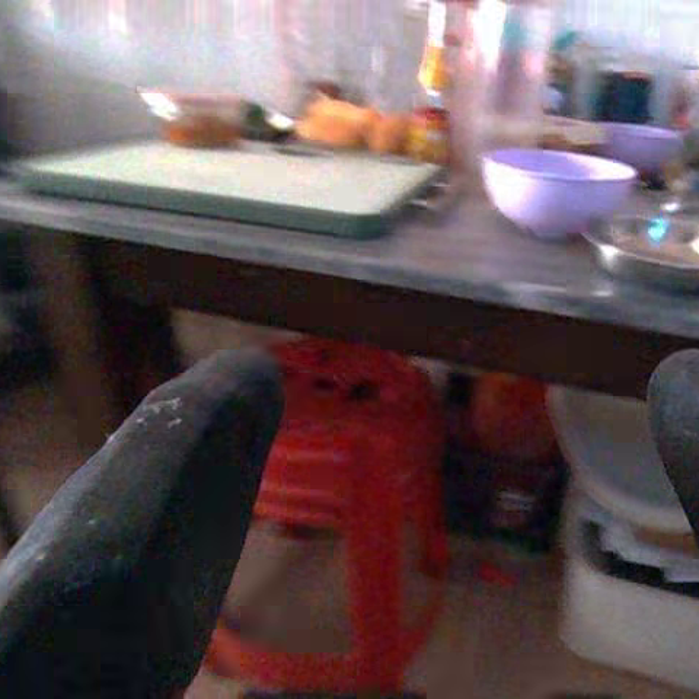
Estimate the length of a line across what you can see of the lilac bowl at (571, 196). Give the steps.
Actual size: about 12.3 cm
Opposite edges: (485, 188), (623, 202)
Size in pixels = sqrt((623 - 485)^2 + (202 - 188)^2) = 139 px
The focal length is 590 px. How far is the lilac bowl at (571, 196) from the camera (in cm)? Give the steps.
Depth = focal length * actual size / size in pixels = 590 * 12.3 / 139 = 52.2 cm
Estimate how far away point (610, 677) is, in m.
0.911
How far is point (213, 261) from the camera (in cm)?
49.5
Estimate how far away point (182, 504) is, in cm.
6.5
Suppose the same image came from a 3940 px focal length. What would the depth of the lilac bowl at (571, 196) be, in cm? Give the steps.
Depth = focal length * actual size / size in pixels = 3940 * 12.3 / 139 = 348.6 cm
